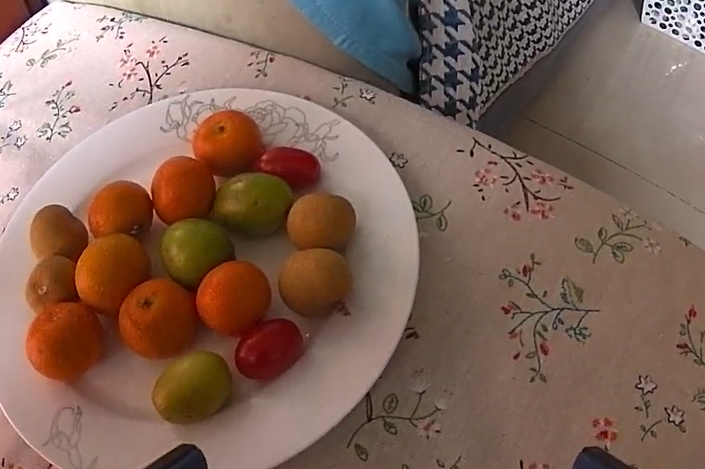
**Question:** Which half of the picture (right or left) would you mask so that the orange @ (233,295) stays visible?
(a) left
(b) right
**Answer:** b

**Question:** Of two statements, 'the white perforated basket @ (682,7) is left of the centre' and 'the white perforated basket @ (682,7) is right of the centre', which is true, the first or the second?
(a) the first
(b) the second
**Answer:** b

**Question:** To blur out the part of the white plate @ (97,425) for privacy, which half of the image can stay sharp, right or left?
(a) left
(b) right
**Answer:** b

